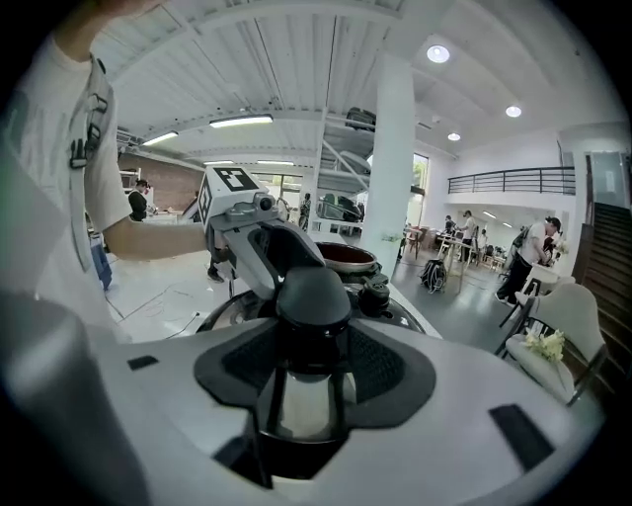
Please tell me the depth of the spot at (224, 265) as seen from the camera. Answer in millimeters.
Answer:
approx. 194mm
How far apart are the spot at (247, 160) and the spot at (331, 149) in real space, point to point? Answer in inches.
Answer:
approx. 192.6in
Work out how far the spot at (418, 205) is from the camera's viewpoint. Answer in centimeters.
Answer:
approx. 557.4cm
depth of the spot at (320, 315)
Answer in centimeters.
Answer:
approx. 9.0cm
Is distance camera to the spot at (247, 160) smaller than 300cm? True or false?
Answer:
false
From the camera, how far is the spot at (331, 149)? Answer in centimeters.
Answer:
approx. 108.4cm
